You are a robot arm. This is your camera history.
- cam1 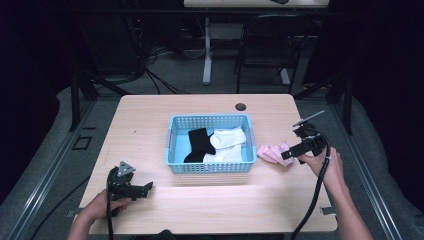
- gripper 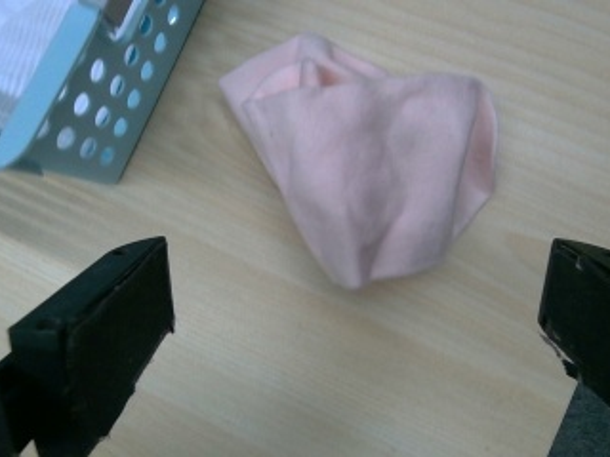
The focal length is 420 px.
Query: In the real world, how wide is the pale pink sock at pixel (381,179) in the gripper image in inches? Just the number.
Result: 4.3
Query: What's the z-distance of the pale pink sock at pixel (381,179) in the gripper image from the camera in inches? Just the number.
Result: 7.3
